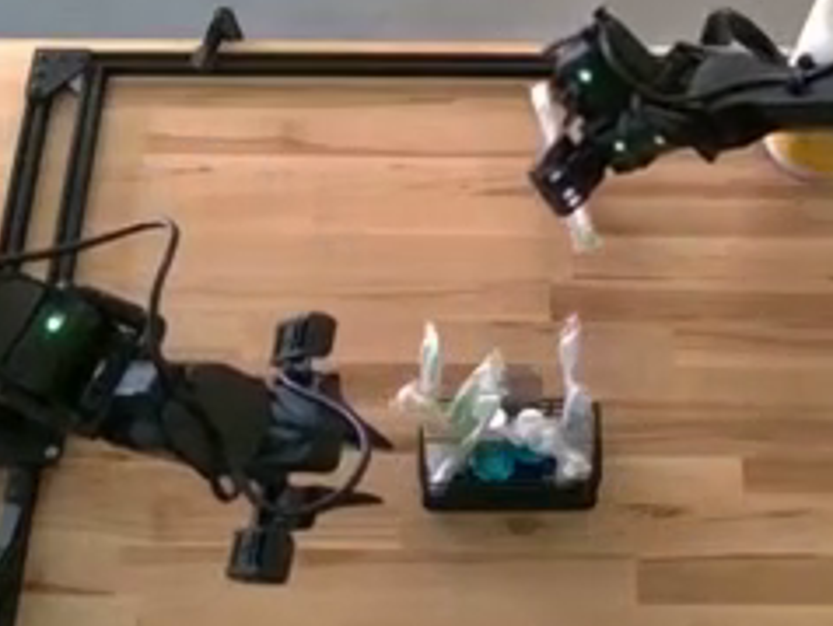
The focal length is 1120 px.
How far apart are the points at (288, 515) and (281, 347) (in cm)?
11.5
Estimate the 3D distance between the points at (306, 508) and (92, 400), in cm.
16.3
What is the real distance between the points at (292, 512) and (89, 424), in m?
0.151
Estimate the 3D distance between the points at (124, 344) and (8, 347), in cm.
6.3
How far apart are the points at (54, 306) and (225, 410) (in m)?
0.123
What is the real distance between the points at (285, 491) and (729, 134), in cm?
43.8
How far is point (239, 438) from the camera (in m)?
0.622
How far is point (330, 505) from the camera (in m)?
0.744
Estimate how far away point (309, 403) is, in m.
0.678
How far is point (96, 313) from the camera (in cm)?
66.8
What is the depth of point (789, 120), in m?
0.844
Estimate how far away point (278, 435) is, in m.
0.681
